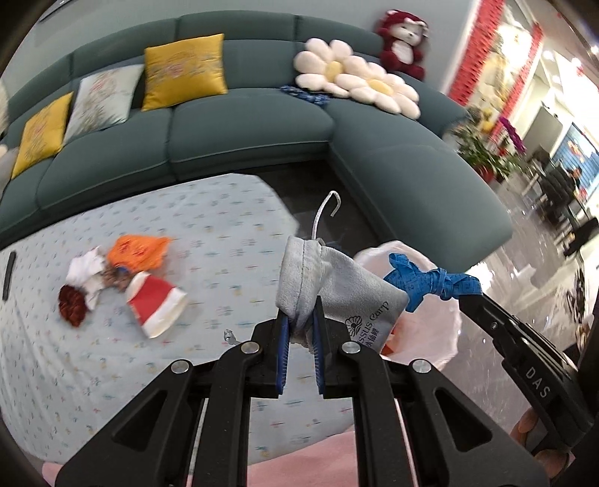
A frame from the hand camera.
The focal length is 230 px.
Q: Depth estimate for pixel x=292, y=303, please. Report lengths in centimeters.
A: Pixel x=292, y=303 sits about 11.1 cm away.
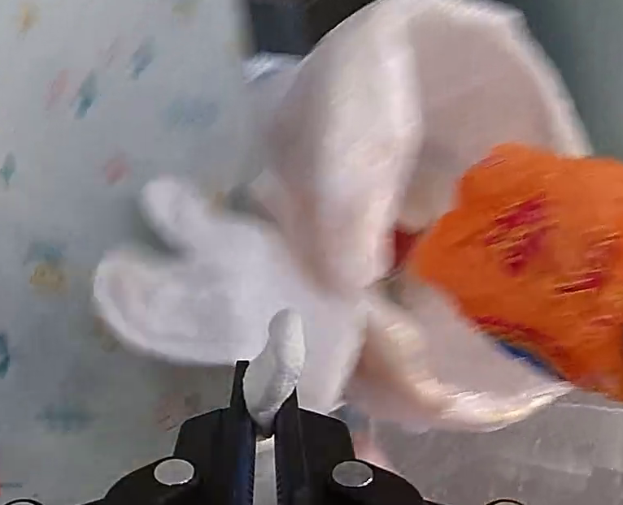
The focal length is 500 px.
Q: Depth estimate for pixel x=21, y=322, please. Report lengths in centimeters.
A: Pixel x=21, y=322 sits about 16.4 cm away.
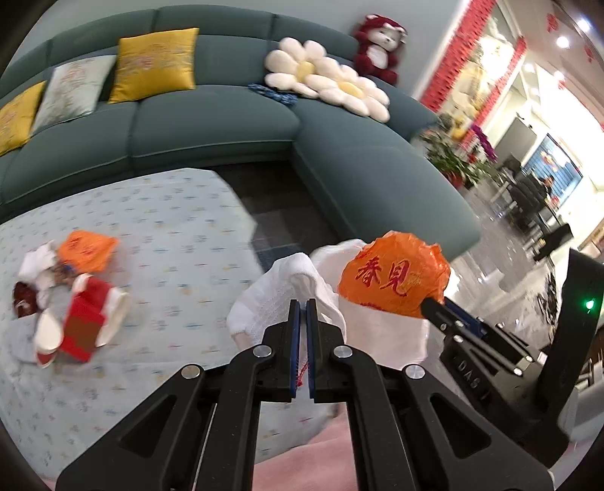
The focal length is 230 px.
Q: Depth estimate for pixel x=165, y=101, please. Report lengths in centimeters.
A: Pixel x=165, y=101 sits about 71.7 cm away.
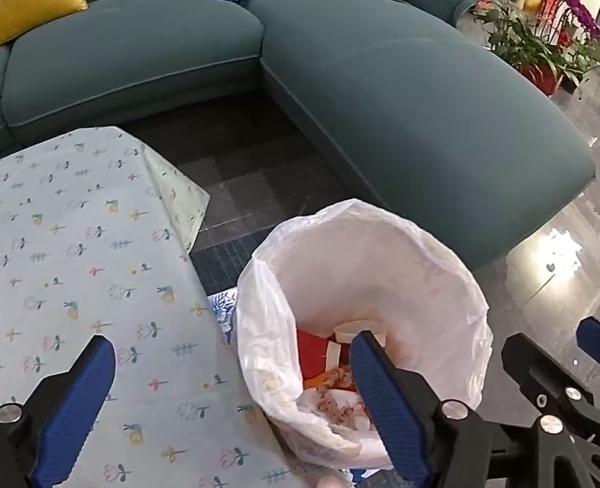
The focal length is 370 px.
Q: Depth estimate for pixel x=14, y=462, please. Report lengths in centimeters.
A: Pixel x=14, y=462 sits about 5.0 cm away.
